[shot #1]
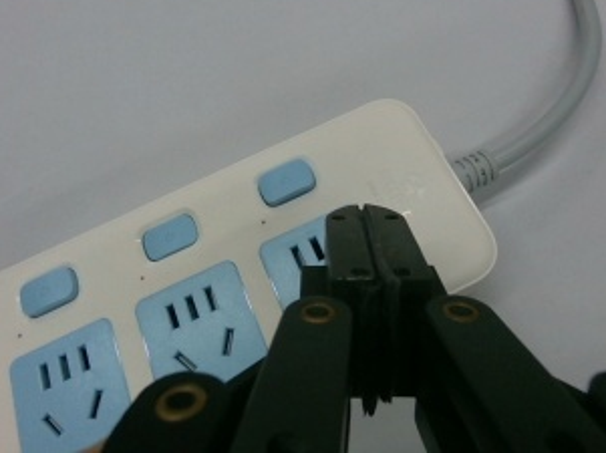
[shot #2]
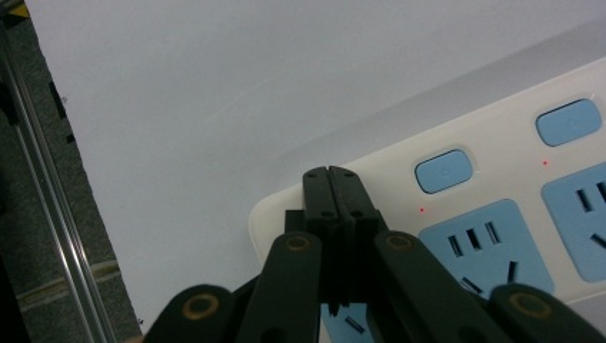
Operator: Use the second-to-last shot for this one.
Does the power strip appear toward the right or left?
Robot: left
